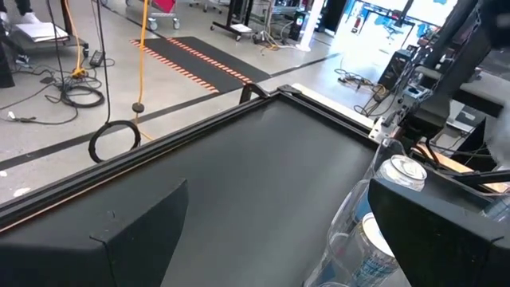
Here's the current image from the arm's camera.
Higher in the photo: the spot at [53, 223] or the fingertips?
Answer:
the fingertips
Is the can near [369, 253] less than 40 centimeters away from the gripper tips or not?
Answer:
yes
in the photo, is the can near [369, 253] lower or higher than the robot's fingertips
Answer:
lower
